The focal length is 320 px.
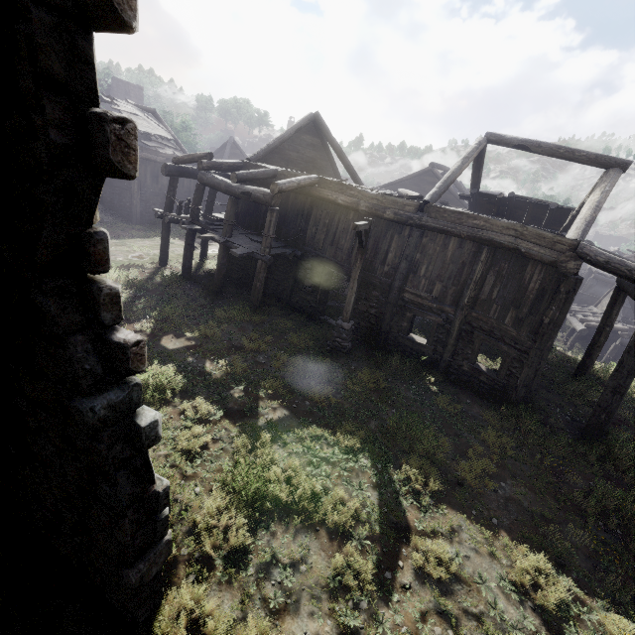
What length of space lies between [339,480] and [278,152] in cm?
1620

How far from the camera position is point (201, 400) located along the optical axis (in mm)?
7891

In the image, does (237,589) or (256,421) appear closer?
(237,589)

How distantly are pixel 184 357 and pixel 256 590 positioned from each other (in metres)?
6.60

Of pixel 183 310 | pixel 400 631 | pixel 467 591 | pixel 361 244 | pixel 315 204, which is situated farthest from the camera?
pixel 315 204

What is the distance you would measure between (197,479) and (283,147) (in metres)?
16.5

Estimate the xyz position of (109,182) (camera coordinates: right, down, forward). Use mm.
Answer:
(-15938, -10384, 24344)

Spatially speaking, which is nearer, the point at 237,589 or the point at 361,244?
the point at 237,589

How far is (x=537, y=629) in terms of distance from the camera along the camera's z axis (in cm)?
483

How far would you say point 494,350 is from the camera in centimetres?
1405

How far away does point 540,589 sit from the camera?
518 centimetres

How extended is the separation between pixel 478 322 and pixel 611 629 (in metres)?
7.37

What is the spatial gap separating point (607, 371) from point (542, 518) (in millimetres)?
10050

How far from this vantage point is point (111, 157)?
2.11 m

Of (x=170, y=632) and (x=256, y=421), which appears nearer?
(x=170, y=632)

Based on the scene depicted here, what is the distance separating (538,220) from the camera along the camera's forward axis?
1588cm

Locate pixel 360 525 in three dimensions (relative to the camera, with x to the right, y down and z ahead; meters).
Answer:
(0.79, 3.82, 5.84)

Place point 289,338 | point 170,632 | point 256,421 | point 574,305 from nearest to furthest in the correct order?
point 170,632 < point 256,421 < point 289,338 < point 574,305

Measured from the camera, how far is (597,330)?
12422mm

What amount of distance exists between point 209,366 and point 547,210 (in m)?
16.4

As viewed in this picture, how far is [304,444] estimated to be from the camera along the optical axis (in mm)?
7293

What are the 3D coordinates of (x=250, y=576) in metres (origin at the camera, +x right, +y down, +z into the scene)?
(-0.99, 3.85, 4.71)

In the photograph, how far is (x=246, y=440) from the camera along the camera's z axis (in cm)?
692
